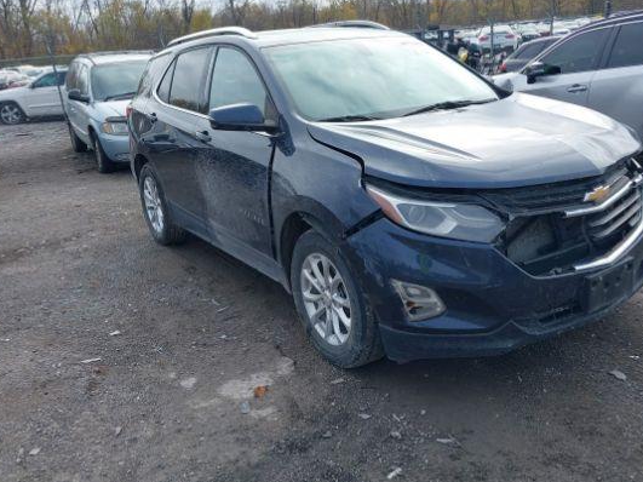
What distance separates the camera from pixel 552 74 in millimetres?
7816

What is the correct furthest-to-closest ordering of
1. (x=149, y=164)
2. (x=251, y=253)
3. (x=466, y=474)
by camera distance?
(x=149, y=164) > (x=251, y=253) > (x=466, y=474)

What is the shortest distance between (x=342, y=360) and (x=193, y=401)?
0.86m

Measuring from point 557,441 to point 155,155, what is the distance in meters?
4.16

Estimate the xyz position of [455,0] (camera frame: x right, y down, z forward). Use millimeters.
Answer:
(12325, -22023, 60779)

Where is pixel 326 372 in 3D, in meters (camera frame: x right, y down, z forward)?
(0.03, 0.76, 3.84)

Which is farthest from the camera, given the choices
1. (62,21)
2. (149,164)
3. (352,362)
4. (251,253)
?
(62,21)

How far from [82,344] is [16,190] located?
6.59m

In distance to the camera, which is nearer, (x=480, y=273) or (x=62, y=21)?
(x=480, y=273)

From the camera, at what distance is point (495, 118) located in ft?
12.9

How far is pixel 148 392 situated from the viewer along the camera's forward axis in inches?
151

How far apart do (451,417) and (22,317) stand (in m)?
3.45

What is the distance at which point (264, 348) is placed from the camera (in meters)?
4.23

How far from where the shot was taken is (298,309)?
160 inches

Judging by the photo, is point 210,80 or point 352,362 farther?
point 210,80

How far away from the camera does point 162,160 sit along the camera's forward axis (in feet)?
18.8

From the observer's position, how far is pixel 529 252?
10.3ft

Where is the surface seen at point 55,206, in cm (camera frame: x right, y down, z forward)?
(-352, -45, 881)

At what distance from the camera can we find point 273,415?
3477 millimetres

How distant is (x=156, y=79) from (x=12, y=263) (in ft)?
7.56

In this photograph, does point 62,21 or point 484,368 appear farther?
point 62,21

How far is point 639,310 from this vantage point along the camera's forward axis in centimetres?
426

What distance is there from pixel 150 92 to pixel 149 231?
157 centimetres
